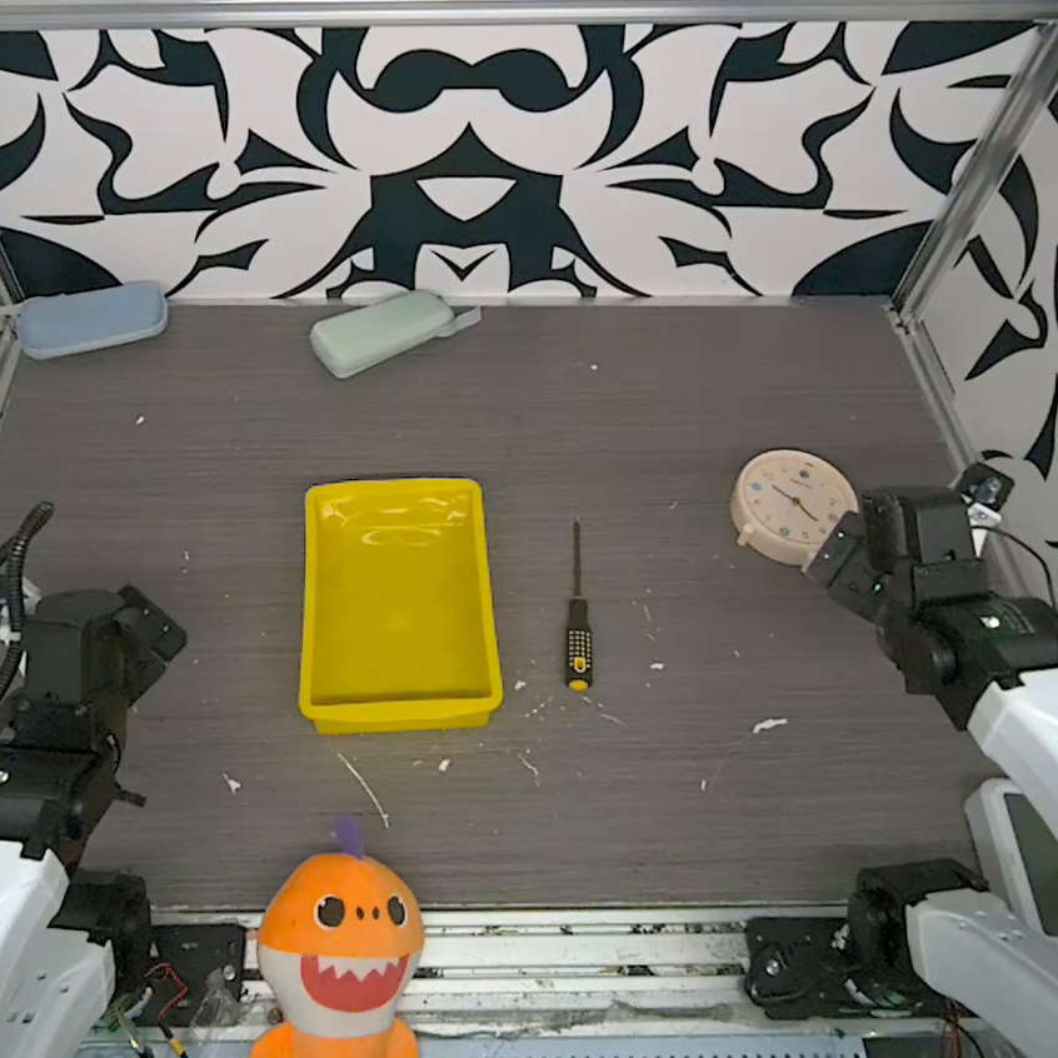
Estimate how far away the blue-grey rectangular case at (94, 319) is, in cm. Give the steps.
True size: about 18.1 cm
Edges: (19, 331), (168, 307)
Size in the image = sqrt((168 - 19)^2 + (331 - 307)^2) = 151 px
Focal length: about 950 px
Depth = focal length * true size / size in the image = 950 * 18.1 / 151 = 113.9 cm
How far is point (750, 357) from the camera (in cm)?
122.3
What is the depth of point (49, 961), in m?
0.615
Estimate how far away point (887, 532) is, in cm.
64.3
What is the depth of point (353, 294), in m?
1.268
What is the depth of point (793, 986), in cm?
74.2
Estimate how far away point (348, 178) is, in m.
1.143
